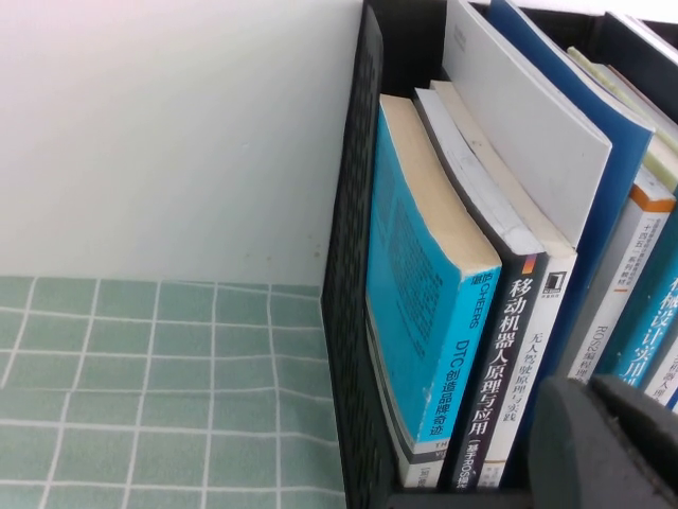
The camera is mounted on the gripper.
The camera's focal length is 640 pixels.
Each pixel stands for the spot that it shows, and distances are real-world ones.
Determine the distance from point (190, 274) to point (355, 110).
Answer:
About 23.9 cm, straight-line.
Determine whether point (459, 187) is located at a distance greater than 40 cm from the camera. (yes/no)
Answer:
No
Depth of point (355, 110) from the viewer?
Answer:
Around 48.4 cm.
